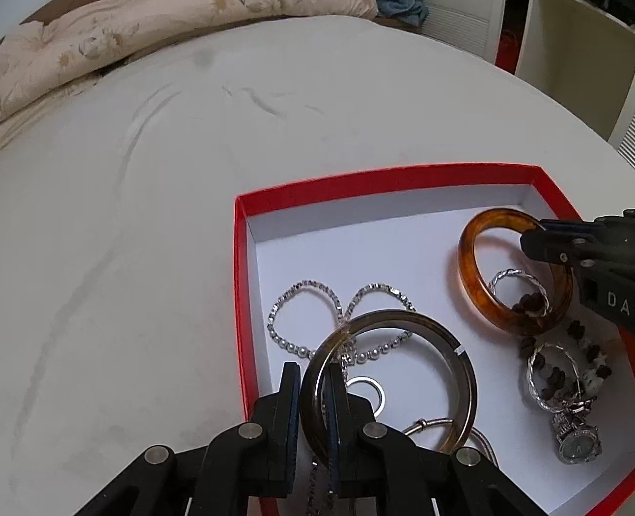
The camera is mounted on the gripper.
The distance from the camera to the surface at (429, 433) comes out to 11.2 cm.
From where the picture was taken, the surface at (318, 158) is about 23.8 cm away.
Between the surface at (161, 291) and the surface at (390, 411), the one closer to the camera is the surface at (390, 411).
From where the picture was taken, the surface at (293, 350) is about 13.9 cm away.
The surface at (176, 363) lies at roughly 14.0 cm from the camera.
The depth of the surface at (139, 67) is 65.2 cm.
